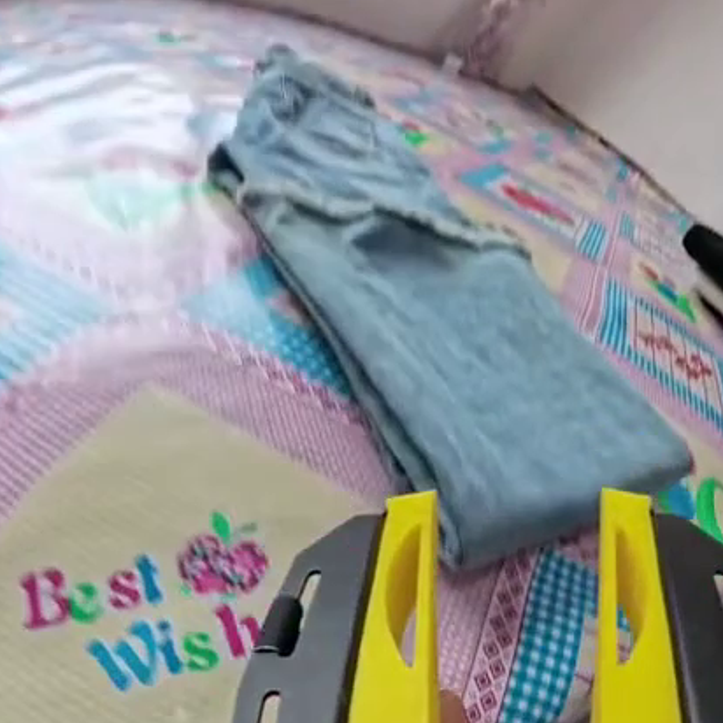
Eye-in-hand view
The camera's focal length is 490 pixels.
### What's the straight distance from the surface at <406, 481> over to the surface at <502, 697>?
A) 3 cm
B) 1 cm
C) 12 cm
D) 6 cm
C)

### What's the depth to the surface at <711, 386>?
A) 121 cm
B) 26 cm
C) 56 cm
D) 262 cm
C)

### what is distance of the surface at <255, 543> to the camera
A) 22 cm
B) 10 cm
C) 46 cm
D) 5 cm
A)

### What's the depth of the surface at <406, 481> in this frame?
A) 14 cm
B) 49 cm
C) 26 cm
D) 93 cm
C)

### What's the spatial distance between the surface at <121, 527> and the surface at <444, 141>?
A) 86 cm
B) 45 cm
A)

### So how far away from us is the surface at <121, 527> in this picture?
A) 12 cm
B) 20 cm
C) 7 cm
B)

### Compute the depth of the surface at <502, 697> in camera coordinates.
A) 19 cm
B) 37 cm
A)

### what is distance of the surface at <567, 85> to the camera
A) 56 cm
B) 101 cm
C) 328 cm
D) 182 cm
D)

